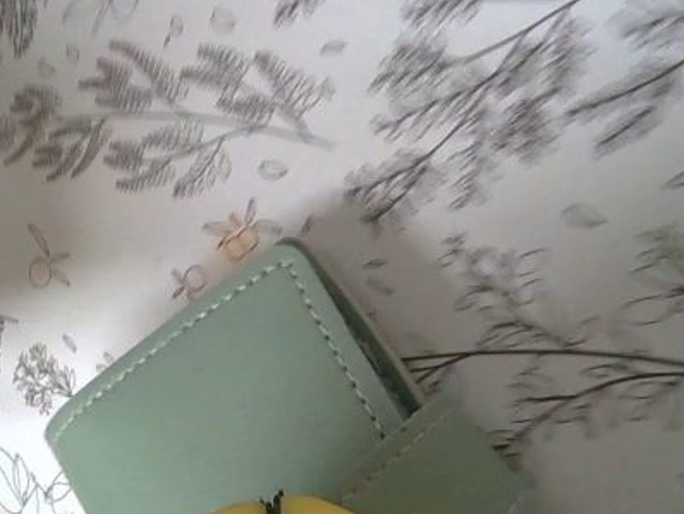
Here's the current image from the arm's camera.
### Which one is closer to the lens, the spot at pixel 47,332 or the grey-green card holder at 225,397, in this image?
The grey-green card holder at 225,397

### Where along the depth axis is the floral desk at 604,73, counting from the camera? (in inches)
Approx. 4.6 inches

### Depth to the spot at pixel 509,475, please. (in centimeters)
Approx. 10.4 centimeters

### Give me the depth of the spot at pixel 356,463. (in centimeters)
Approx. 10.6 centimeters

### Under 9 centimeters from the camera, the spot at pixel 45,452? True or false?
False

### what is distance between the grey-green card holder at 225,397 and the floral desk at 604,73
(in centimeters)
Approx. 8.3 centimeters

